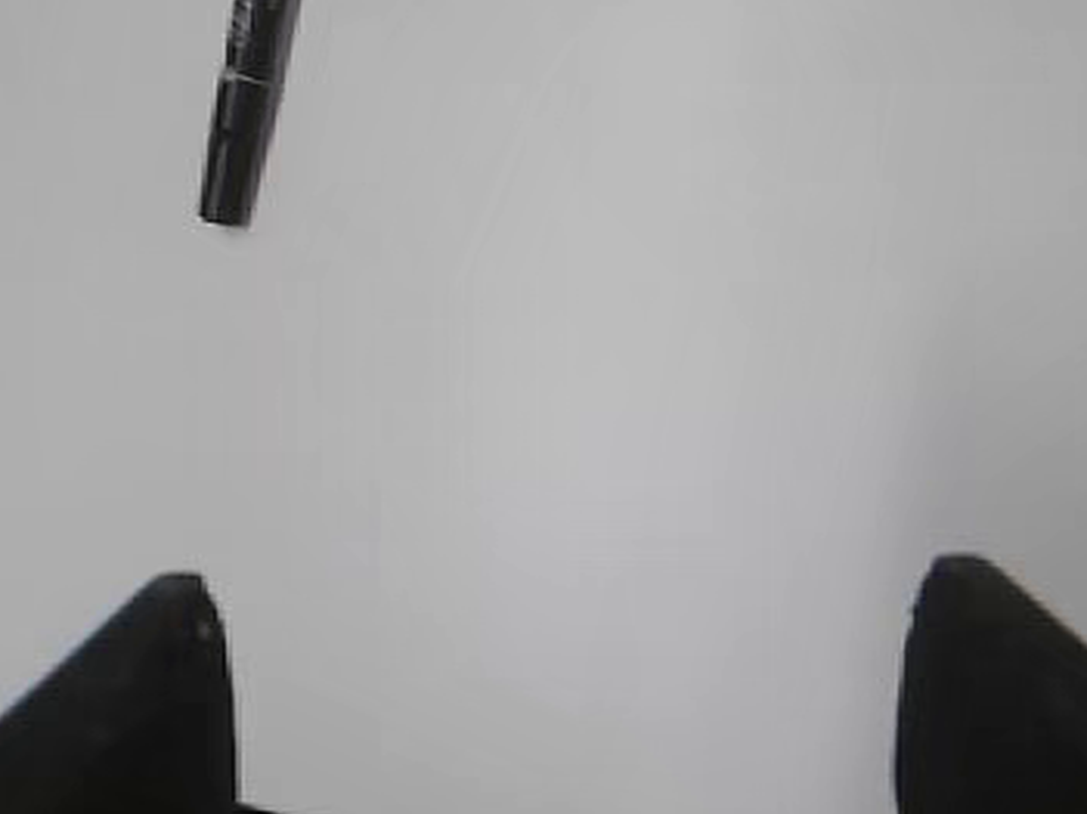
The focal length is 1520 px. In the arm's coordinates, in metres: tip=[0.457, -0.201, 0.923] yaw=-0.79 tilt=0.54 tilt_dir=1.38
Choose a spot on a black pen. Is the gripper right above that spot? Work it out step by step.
Black pen: at (230, 150)
Where the gripper would land: (824, 530)
Gap right in the picture ≈ -0.109 m
Gap up in the picture ≈ 0.070 m
Picture right, in the arm's axes = (cos(yaw), sin(yaw)) = (cos(-0.79), sin(-0.79)) = (0.704, -0.710)
Picture up, in the arm's axes = (-sin(yaw), cos(yaw)) = (0.710, 0.704)
Move = gap right × picture right + gap up × picture up = -0.109 × (0.704, -0.710) + 0.070 × (0.710, 0.704) = (-0.027, 0.127) m
New position = tip + move = (0.457, -0.201) + (-0.027, 0.127) = (0.430, -0.074) m
Distance to move = √((-0.027)² + 0.127²) = 0.130 m
Lined up (within 0.02 m)? 0.130 ≥ 0.02, so no
